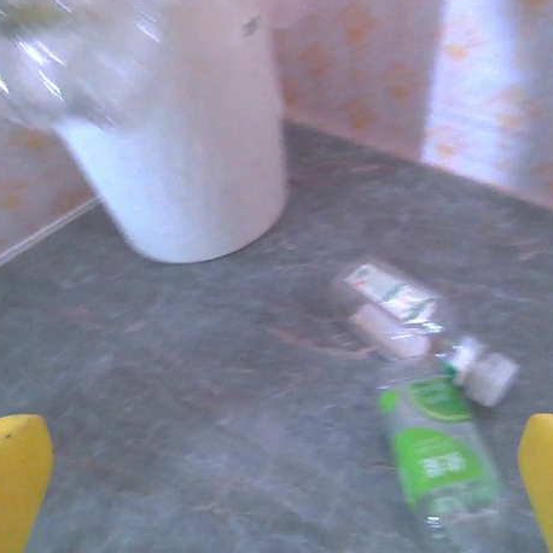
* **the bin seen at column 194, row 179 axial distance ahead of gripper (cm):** 39.7
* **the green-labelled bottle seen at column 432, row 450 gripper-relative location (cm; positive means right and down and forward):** +9.7, +17.4, +15.2
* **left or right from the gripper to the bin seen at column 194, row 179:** left
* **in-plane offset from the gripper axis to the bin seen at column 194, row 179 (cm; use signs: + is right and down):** -9.0, +6.4
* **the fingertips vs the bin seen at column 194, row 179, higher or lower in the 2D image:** lower
